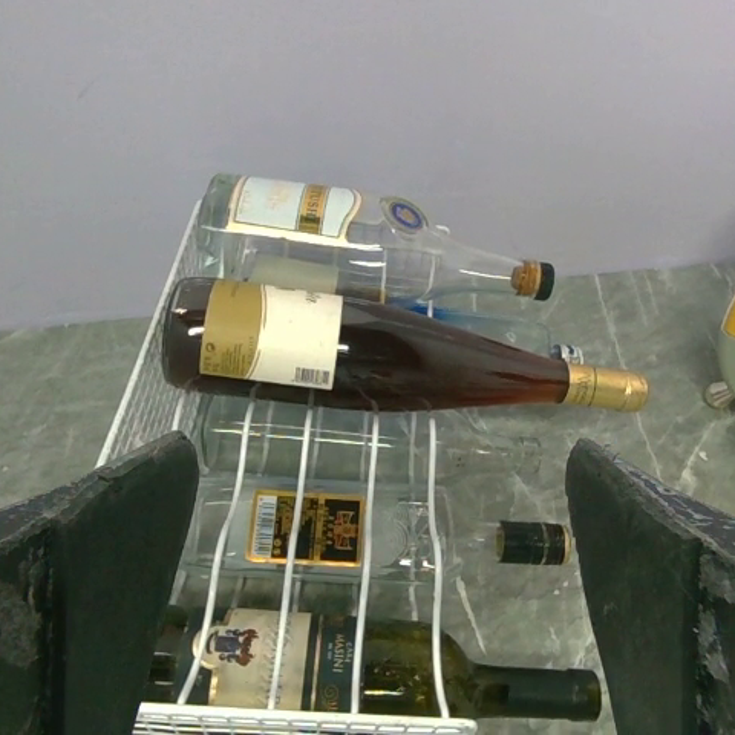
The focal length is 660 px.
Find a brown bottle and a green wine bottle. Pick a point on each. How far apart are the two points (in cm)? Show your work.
Brown bottle: pixel (285, 343), depth ≈ 40.1 cm
Green wine bottle: pixel (487, 689), depth ≈ 38.5 cm
Gap across the image ≈ 23.6 cm
Depth gap = 40.1 - 38.5 = 1.6 cm
Straight-line distance = √(gap across the image² + depth gap²) = √(23.6² + 1.6²) = 23.7 cm
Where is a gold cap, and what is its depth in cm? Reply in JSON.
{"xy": [601, 386], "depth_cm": 45.3}
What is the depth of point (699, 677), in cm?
8.2
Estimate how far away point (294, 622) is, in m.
0.379
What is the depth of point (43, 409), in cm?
54.8
